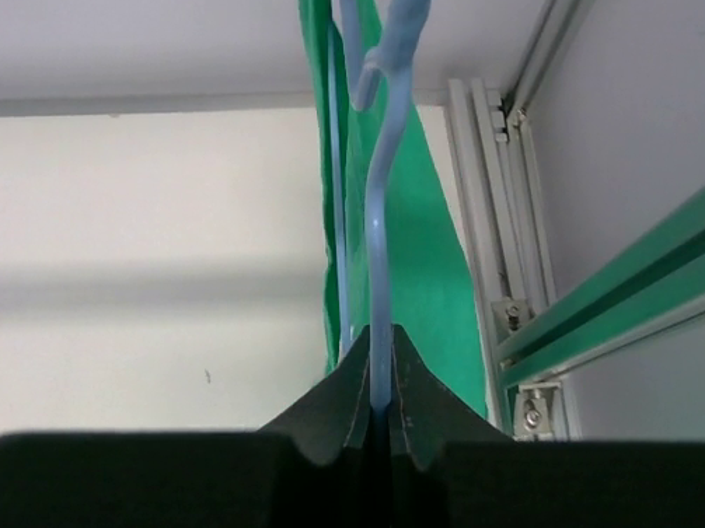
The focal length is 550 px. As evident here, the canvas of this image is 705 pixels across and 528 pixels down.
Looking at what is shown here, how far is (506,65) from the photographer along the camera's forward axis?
1.950ft

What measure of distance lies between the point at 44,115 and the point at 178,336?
0.976ft

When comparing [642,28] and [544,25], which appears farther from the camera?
[544,25]

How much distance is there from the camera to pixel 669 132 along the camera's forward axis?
37.5cm

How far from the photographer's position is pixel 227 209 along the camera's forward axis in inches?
22.43

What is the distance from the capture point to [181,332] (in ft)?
1.722

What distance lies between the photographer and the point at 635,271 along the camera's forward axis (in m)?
0.245

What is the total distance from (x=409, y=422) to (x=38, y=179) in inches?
23.94

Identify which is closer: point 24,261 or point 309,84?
point 24,261

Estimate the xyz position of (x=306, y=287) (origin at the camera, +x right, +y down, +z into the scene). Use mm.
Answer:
(-45, 24, 541)

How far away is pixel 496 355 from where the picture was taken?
48.0 cm

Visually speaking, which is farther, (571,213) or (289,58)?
(289,58)

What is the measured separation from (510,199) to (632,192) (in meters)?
0.150

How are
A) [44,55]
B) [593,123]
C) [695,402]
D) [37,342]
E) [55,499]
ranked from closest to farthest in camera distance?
1. [55,499]
2. [695,402]
3. [593,123]
4. [37,342]
5. [44,55]

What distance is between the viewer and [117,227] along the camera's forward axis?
562 millimetres

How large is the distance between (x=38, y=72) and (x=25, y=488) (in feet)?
2.171

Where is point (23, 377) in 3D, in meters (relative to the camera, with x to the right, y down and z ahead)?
(-0.299, 0.103, 0.509)

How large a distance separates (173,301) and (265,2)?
29.2cm

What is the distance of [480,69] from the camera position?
23.52 inches

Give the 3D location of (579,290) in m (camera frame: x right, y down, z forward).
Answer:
(0.132, 0.015, 0.308)

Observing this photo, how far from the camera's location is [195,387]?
507 mm

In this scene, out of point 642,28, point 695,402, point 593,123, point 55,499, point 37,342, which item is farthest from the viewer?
point 37,342
